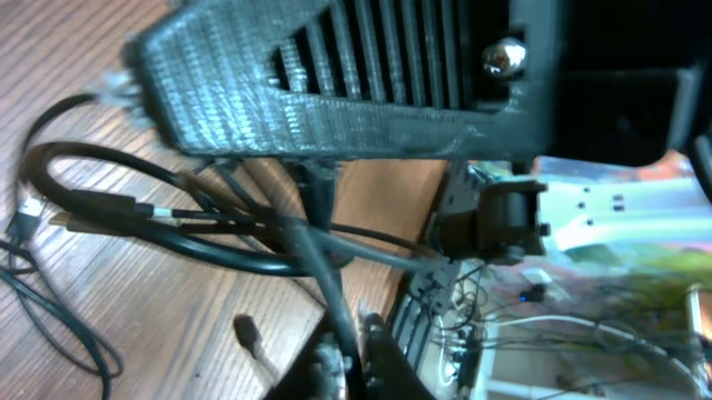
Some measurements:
Query: Distance of the spot at pixel x=396, y=250 relative to the spot at pixel x=308, y=360 (inches)? No need to be exact. Digits only.
Result: 17
Query: In terms of distance from the camera, by what margin does the spot at pixel x=679, y=303 exceed the spot at pixel x=63, y=85 (inches)? No need to be exact. Digits only.
Result: 38
Query: How far is the spot at pixel x=679, y=303 located from the spot at pixel x=373, y=287 (inches)? No need to be exact. Digits only.
Result: 56
